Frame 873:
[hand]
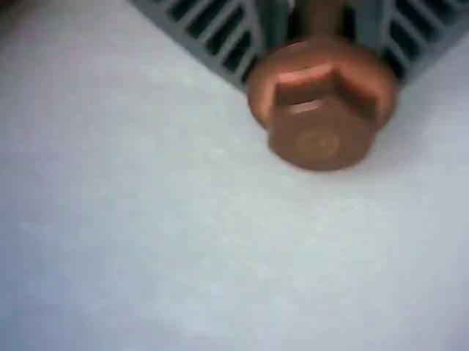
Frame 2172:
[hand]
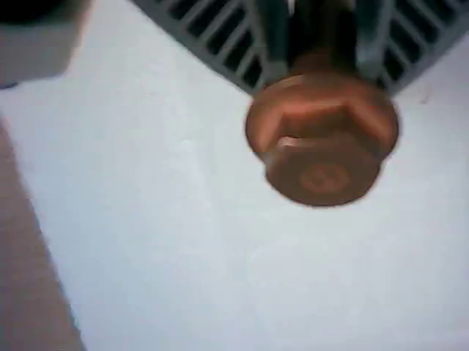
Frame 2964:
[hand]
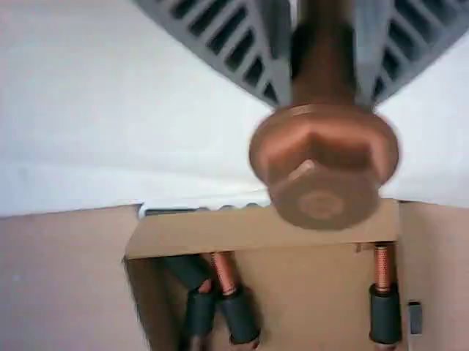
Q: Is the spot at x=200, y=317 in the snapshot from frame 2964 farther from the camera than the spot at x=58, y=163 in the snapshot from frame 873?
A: yes
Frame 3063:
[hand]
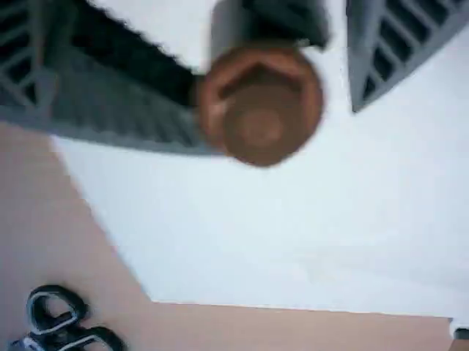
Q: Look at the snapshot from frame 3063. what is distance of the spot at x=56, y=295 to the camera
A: 0.191 m
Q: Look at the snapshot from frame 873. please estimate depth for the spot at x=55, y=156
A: 0.105 m
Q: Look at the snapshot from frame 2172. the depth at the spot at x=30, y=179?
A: 0.289 m
